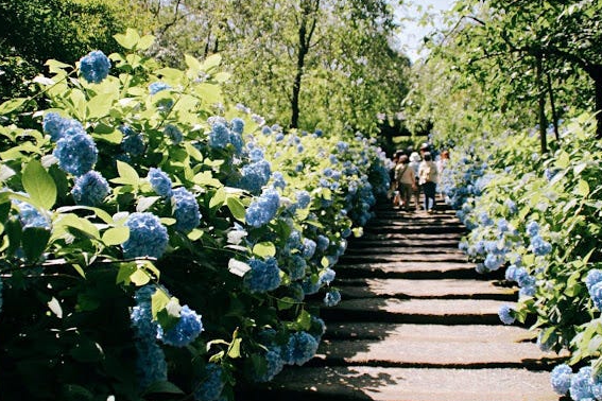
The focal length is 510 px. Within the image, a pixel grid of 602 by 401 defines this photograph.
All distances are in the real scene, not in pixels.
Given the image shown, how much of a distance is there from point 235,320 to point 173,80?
120 centimetres

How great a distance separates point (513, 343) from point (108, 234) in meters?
3.81

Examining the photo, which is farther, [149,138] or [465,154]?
[465,154]

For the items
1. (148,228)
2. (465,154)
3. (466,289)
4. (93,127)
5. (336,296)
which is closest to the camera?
(148,228)

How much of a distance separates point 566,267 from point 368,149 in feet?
24.9

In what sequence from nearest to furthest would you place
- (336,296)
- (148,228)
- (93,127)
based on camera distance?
(148,228) < (93,127) < (336,296)

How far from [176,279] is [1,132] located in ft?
2.59

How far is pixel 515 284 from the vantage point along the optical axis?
551 centimetres

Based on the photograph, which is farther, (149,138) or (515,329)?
(515,329)

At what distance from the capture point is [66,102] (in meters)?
1.91

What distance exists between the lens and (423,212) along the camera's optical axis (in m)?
10.9

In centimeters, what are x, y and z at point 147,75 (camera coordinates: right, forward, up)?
(-90, 298, 73)

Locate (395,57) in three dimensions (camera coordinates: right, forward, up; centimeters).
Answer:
(272, 1482, 411)

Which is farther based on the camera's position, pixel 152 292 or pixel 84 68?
pixel 84 68

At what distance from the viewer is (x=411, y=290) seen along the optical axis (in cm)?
543

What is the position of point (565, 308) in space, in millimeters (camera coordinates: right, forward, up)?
(1703, 3355, -694)

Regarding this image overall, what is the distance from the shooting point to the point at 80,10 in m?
13.2

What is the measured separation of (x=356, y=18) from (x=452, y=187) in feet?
17.5

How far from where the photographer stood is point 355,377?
3666mm

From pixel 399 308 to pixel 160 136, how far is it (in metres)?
3.47

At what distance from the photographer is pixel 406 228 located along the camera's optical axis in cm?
881

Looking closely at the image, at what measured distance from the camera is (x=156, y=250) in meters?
1.35

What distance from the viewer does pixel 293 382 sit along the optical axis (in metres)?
3.51
